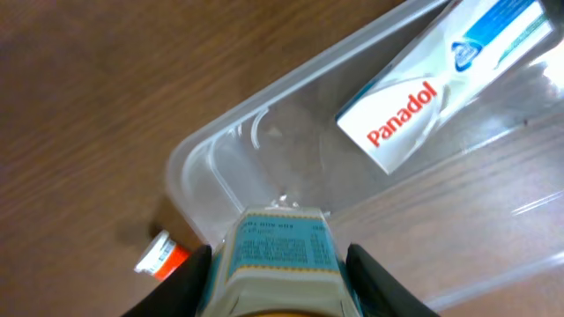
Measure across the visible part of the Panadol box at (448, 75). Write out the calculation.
Physical span ≈ 4.9 cm
Opposite edges: (416, 39), (470, 99)
Span in pixels = √((470 - 416)² + (99 - 39)²) = 81 px
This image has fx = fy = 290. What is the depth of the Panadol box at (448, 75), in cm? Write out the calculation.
Distance from the camera = focal length · physical span / span in pixels = 290 · 4.9 / 81 = 17.5 cm
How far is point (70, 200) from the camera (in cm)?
24.6
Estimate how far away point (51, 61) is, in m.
0.208
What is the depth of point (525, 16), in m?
0.156
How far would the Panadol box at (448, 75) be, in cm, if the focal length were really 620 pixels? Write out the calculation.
Distance from the camera = focal length · physical span / span in pixels = 620 · 4.9 / 81 = 37.5 cm
